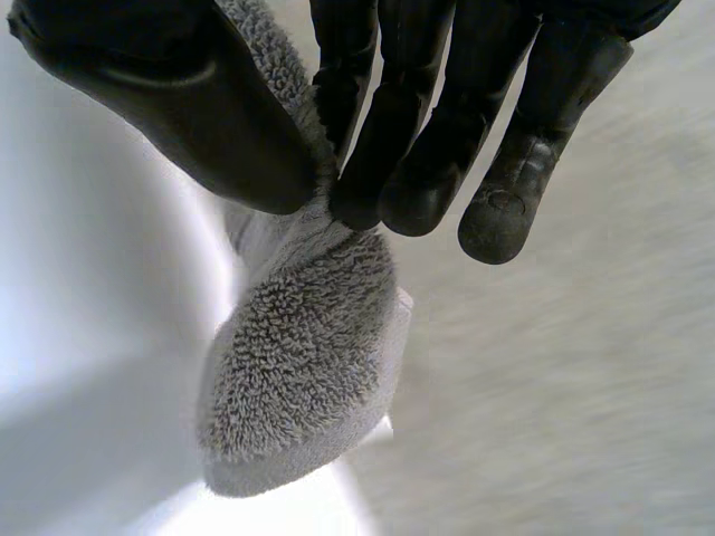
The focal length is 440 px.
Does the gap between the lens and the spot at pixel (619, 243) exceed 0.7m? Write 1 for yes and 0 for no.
0
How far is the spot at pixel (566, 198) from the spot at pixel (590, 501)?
0.371m
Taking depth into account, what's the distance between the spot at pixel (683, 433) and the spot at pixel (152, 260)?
0.654m
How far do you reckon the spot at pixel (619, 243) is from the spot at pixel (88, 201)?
0.614m
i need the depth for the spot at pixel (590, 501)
0.532m
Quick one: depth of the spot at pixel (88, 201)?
0.498m
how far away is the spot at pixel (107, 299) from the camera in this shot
0.467m
